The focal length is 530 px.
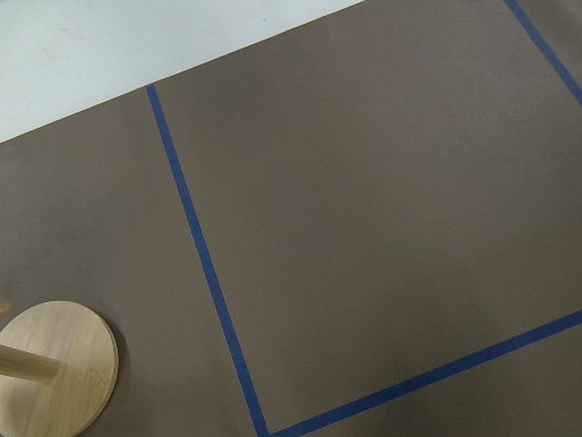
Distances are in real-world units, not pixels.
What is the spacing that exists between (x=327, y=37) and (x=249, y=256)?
26.4 cm

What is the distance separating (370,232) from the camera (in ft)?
1.623

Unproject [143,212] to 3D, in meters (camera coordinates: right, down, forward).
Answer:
(-0.149, -0.006, 0.532)

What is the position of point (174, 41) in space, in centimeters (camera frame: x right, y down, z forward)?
(-16.2, -24.7, 74.0)

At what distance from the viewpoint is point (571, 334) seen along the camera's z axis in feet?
1.439

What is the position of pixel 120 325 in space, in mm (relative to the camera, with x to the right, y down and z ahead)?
(-159, 100, 488)

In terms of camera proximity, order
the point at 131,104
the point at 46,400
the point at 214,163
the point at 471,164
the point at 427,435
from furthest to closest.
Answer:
the point at 131,104 → the point at 214,163 → the point at 471,164 → the point at 46,400 → the point at 427,435

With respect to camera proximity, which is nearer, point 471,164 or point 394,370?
point 394,370

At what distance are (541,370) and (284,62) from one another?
39.5 cm

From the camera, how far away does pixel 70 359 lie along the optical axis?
0.469m

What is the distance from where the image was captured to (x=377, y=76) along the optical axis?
56.2 cm

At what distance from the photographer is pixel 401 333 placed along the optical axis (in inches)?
17.93

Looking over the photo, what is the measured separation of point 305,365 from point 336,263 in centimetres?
9.7

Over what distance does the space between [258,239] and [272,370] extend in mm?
124

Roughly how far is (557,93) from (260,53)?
310 millimetres

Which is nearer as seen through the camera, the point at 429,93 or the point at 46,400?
the point at 46,400

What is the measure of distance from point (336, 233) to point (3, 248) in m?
0.340

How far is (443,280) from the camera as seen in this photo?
0.469 metres

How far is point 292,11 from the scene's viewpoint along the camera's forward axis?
0.729 metres

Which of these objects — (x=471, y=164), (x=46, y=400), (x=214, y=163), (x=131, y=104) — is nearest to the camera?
(x=46, y=400)

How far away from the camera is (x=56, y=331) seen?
0.482 meters

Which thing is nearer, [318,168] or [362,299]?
[362,299]

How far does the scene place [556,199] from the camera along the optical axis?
1.594 ft
